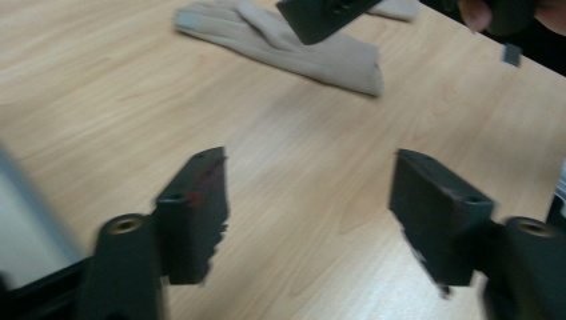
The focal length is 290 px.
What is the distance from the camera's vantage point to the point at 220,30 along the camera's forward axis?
0.318 meters

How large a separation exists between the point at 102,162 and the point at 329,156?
0.620 feet

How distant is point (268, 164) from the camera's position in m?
0.248

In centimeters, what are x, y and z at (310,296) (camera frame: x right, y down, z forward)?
(1.8, 9.3, 19.6)

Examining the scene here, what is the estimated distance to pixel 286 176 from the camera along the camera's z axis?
244mm

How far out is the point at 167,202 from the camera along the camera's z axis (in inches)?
2.48

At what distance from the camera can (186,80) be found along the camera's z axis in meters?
0.290

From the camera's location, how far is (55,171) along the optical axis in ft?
0.733

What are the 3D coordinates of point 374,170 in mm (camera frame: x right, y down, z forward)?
(81, 9, 257)

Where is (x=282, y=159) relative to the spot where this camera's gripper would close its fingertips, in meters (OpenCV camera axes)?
(-0.010, -0.008, 0.139)

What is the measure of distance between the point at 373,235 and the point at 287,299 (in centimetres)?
8.1

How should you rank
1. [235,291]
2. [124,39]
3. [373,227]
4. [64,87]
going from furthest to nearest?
[124,39] → [64,87] → [373,227] → [235,291]

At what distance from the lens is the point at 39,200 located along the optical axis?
21.0 centimetres

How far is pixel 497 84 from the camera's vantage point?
0.341 meters

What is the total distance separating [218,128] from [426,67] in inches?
10.12

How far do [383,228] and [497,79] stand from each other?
26.2 cm

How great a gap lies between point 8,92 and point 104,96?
0.265ft

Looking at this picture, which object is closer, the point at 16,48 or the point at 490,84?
the point at 16,48

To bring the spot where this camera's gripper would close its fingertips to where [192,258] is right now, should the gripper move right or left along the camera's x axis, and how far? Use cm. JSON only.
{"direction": "left", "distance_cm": 3.0}

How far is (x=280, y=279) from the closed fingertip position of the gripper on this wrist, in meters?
0.115

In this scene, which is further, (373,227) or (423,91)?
(423,91)

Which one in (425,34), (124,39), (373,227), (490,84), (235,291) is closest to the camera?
(235,291)

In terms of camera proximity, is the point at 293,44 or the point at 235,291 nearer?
the point at 235,291

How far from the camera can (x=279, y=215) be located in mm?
225

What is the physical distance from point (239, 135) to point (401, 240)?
160 millimetres

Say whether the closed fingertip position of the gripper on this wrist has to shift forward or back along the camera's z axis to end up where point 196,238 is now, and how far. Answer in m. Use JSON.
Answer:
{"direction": "back", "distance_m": 0.047}

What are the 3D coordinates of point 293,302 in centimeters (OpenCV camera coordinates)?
(0.7, 9.5, 19.3)
